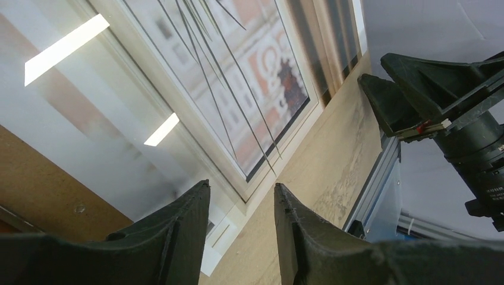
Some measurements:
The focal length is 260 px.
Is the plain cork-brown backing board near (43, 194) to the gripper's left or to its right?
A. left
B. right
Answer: A
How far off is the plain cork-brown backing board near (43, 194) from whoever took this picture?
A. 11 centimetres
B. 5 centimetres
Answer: A
